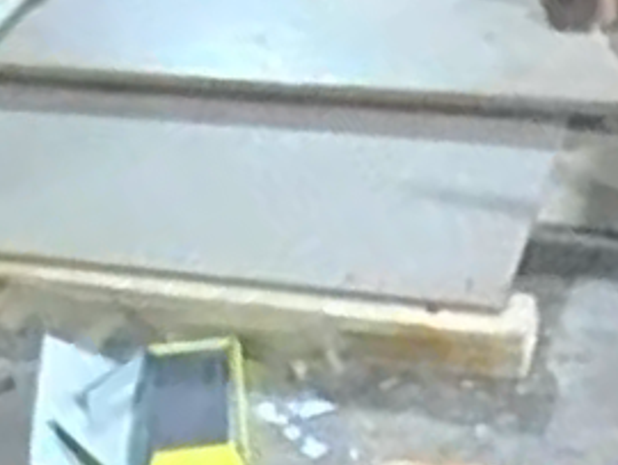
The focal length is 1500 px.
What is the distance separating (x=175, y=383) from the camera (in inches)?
35.63

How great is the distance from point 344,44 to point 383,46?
3.2cm

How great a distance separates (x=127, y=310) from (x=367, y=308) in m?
0.155

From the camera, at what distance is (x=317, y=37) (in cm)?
117.6

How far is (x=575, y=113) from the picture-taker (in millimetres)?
1077

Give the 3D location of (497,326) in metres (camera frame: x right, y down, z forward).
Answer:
(0.112, 0.056, 0.895)

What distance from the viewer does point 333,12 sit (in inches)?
48.10

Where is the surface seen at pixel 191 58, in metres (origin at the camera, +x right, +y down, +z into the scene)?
(-0.092, -0.136, 1.168)

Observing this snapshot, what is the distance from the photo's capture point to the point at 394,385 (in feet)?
2.969

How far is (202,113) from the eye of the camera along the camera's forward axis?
114.0 cm

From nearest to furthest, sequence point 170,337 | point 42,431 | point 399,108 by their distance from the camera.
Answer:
point 42,431, point 170,337, point 399,108

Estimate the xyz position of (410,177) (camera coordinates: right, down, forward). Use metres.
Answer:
(0.071, -0.038, 1.043)

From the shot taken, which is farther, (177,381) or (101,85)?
(101,85)

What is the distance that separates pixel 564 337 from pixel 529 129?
197 mm

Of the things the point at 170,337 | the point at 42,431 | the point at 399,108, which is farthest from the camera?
the point at 399,108

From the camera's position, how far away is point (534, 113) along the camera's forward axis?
108.3 cm

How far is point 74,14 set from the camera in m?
1.280

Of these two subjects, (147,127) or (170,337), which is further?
(147,127)

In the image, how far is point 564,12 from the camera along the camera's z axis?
1.177 m

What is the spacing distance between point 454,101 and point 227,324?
0.889ft

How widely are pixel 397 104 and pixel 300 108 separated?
0.071 metres

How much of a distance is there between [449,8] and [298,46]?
0.438ft

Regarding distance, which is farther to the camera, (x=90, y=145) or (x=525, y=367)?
(x=90, y=145)
